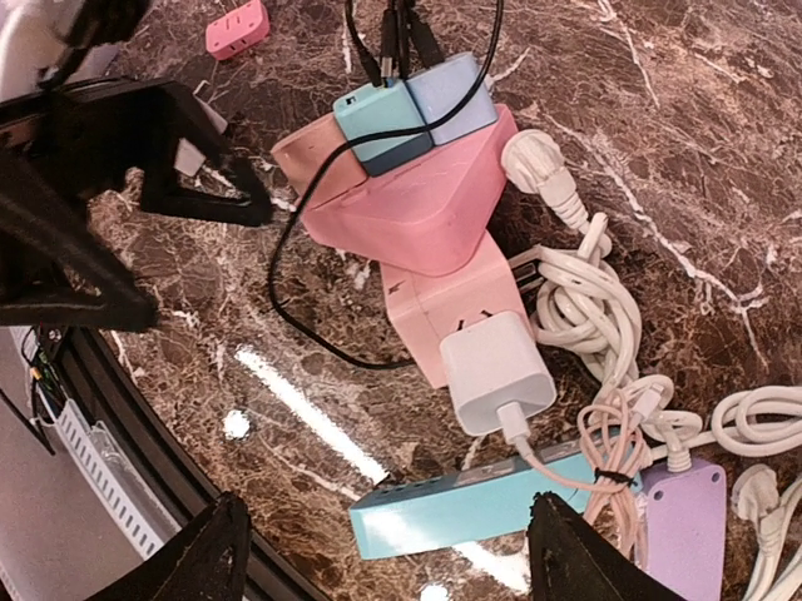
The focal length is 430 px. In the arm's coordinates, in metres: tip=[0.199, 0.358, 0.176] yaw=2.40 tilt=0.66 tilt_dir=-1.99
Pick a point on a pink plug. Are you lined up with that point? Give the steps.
Pink plug: at (243, 28)
Where the gripper would land if it went straight down: (455, 431)
Offset right in the picture ≈ -0.181 m
Offset up in the picture ≈ 0.350 m
Picture right, in the arm's axes = (cos(yaw), sin(yaw)) = (cos(2.40), sin(2.40)) = (-0.737, 0.675)
Picture up, in the arm's axes = (-sin(yaw), cos(yaw)) = (-0.675, -0.737)
Move = offset right * picture right + offset up * picture up = -0.181 * (-0.737, 0.675) + 0.350 * (-0.675, -0.737) = (-0.103, -0.380) m
New position = tip + move = (0.199, 0.358) + (-0.103, -0.380) = (0.096, -0.022) m
Distance to move = sqrt((-0.103)^2 + (-0.380)^2) = 0.394 m
Lined up (within 0.02 m)? 0.394 >= 0.02, so no
